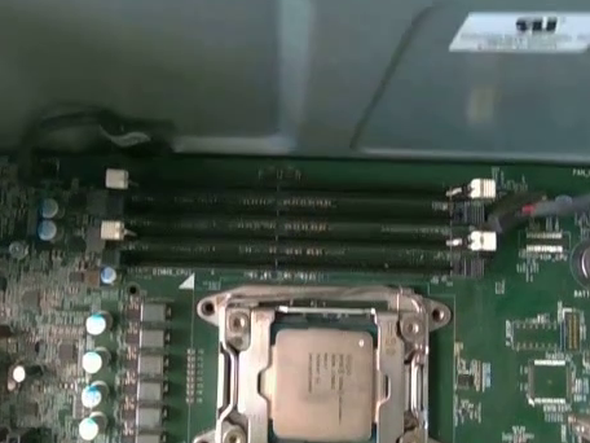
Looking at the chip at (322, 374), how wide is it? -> around 4.3 centimetres
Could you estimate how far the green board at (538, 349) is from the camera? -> around 20.7 centimetres
